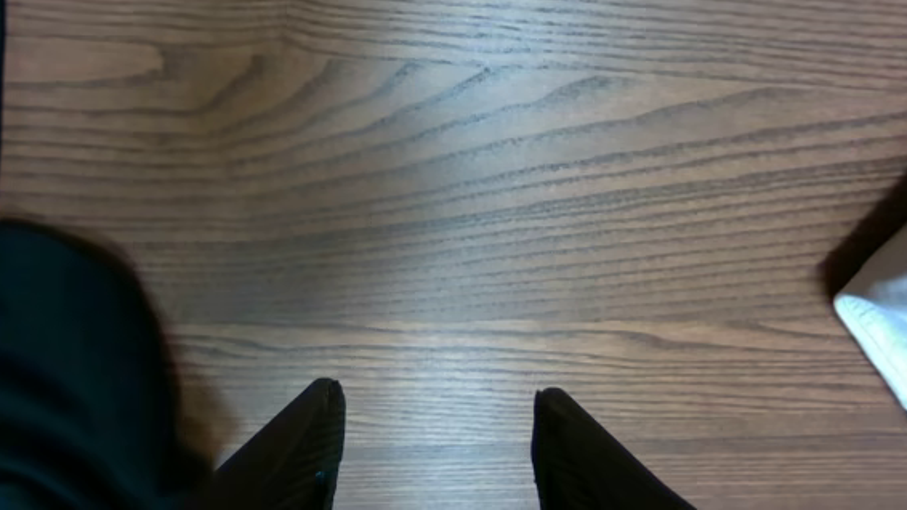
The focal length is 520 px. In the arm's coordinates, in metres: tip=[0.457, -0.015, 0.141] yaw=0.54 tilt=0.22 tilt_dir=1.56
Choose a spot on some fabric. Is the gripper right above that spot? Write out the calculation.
Fabric: at (894, 302)
Spot straight below the gripper: (403, 210)
Error right in the picture ≈ 0.242 m
Error up in the picture ≈ -0.046 m
Picture right, in the arm's axes = (cos(yaw), sin(yaw)) = (cos(0.54), sin(0.54)) = (0.858, 0.514)
Picture up, in the arm's axes = (-sin(yaw), cos(yaw)) = (-0.514, 0.858)
Move = error right * picture right + error up * picture up = 0.242 * (0.858, 0.514) + (-0.046) * (-0.514, 0.858) = (0.231, 0.085) m
Target = tip + move = (0.457, -0.015) + (0.231, 0.085) = (0.688, 0.070) m
Distance to move = sqrt(0.231^2 + 0.085^2) = 0.246 m
Lined up (within 0.02 m)? 0.246 >= 0.02, so no
